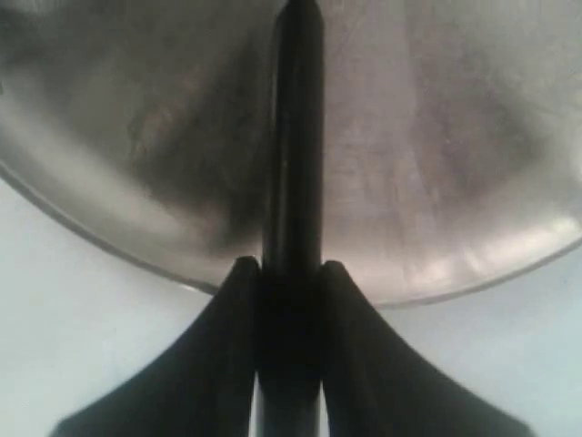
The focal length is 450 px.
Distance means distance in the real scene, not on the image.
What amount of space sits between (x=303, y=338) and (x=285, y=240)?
0.95 inches

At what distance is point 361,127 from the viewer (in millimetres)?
145

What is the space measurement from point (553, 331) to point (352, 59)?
14.0 cm

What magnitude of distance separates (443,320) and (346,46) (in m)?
0.11

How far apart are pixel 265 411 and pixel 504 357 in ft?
0.40

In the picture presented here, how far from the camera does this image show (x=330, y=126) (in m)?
0.14

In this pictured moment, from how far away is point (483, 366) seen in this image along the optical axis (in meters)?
0.19

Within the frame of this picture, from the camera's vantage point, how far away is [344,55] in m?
0.14

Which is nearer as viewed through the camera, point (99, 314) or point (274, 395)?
point (274, 395)

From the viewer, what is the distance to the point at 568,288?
18.1 centimetres

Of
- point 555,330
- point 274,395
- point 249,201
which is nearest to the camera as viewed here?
point 274,395

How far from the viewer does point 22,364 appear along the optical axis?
164 mm

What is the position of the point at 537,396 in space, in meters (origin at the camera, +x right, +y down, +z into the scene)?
(0.106, 0.085, 0.194)

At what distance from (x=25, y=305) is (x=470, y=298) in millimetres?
165

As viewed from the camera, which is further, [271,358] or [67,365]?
[67,365]

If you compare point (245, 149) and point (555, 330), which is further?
point (555, 330)

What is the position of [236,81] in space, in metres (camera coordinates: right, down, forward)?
(-0.016, -0.035, 0.133)

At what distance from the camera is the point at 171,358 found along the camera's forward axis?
0.08m

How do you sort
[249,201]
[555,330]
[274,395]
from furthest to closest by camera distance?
1. [555,330]
2. [249,201]
3. [274,395]

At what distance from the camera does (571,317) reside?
0.18 m

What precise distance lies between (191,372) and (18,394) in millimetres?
134

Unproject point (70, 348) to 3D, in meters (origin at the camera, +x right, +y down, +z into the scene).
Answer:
(-0.080, 0.054, 0.164)

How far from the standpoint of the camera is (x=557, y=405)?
0.20 metres
